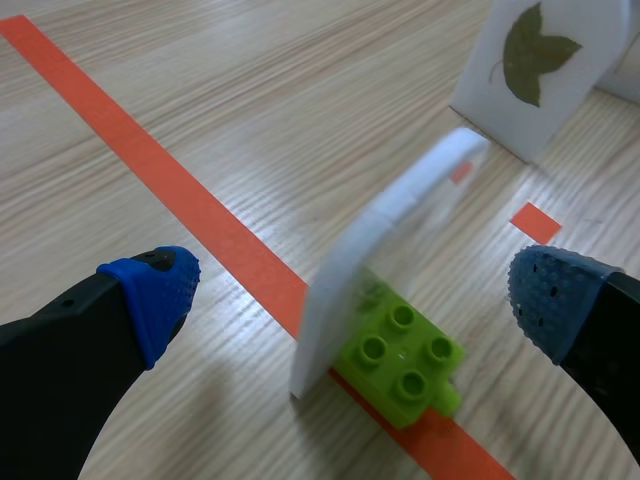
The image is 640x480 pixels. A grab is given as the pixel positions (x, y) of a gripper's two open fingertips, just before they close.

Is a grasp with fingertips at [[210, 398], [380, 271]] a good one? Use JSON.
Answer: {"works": false, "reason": "finger_hits_object"}

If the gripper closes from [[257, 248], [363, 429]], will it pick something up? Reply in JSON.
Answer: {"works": true}

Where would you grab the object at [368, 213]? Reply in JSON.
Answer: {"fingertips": [[252, 372], [489, 203]]}

